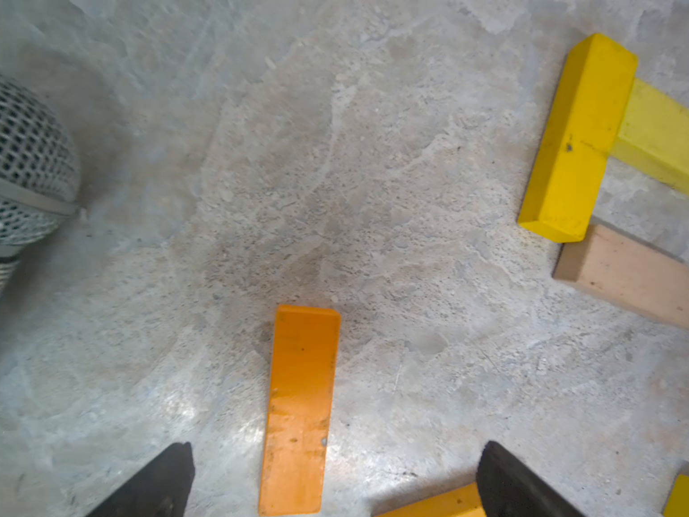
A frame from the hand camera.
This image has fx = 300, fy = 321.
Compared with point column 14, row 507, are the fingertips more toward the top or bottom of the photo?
top
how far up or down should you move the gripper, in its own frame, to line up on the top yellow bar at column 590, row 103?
up 9.5 cm
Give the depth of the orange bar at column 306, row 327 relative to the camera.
12.8 cm
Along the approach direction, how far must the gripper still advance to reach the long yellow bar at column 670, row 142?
10.8 cm
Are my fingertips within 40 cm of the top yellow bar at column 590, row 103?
yes
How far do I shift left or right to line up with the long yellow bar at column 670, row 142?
right 17.5 cm
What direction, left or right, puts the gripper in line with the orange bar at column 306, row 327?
left
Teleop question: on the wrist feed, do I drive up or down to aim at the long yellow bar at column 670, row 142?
up
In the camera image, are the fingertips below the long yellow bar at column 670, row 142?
yes
